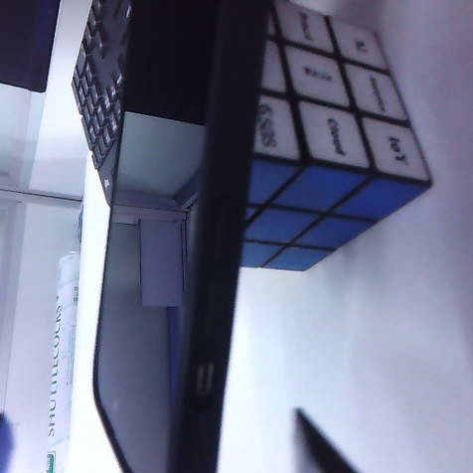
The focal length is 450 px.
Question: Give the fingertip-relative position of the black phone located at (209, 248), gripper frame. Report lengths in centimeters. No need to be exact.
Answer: To touch the black phone located at (209, 248), the robot must shift its gripper 1 cm right, 4 cm up and 0 cm forward.

